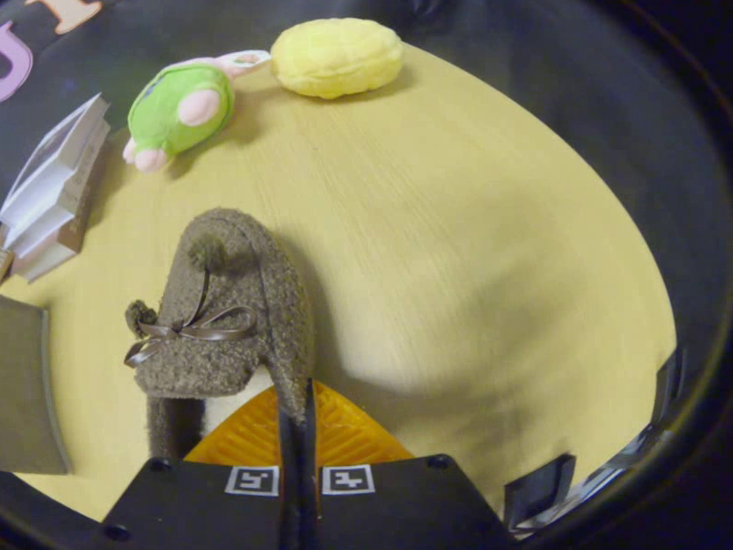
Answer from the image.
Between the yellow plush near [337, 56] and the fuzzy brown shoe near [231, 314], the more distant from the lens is the yellow plush.
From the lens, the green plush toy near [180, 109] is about 21.6 cm away.
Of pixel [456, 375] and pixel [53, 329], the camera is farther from pixel [53, 329].
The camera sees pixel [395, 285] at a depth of 21.0 cm.
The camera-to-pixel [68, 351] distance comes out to 20.3 cm.
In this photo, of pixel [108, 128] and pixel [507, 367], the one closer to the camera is pixel [507, 367].
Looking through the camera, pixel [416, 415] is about 17.4 cm away.
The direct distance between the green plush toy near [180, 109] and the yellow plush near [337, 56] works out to 17.6 cm.
